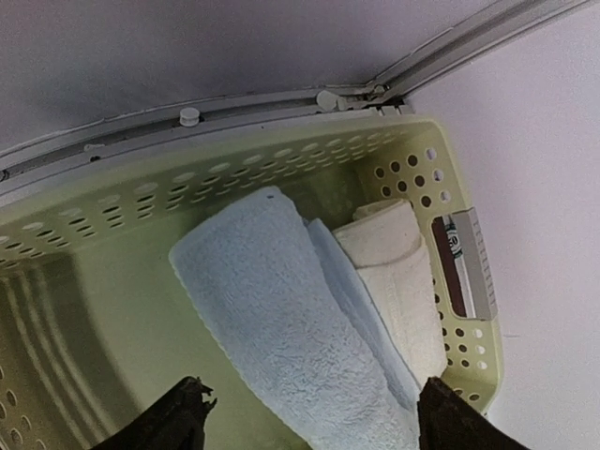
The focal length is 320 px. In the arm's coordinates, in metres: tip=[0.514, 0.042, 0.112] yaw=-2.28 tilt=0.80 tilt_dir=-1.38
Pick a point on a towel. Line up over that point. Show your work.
Towel: pixel (247, 266)
Spot straight below the gripper: (253, 367)
Error right in the picture ≈ -0.006 m
Error up in the picture ≈ 0.045 m
Picture right, in the arm's axes = (cos(yaw), sin(yaw)) = (cos(-2.28), sin(-2.28)) = (-0.651, -0.759)
Picture up, in the arm's axes = (-sin(yaw), cos(yaw)) = (0.759, -0.651)
Move = error right × picture right + error up × picture up = -0.006 × (-0.651, -0.759) + 0.045 × (0.759, -0.651) = (0.038, -0.025) m
Target = tip + move = (0.514, 0.042) + (0.038, -0.025) = (0.552, 0.017) m
Distance to move = √(0.038² + (-0.025)²) = 0.045 m
Lined up before the move (within 0.02 m)? 0.045 ≥ 0.02, so no
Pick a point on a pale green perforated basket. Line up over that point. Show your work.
Pale green perforated basket: pixel (103, 330)
Spot straight below the gripper: (253, 367)
Error right in the picture ≈ -0.069 m
Error up in the picture ≈ 0.008 m
Picture right, in the arm's axes = (cos(yaw), sin(yaw)) = (cos(-2.28), sin(-2.28)) = (-0.651, -0.759)
Picture up, in the arm's axes = (-sin(yaw), cos(yaw)) = (0.759, -0.651)
Move = error right × picture right + error up × picture up = -0.069 × (-0.651, -0.759) + 0.008 × (0.759, -0.651) = (0.051, 0.047) m
Target = tip + move = (0.514, 0.042) + (0.051, 0.047) = (0.565, 0.089) m
Distance to move = √(0.051² + 0.047²) = 0.069 m
Lined up before the move (within 0.02 m)? 0.069 ≥ 0.02, so no
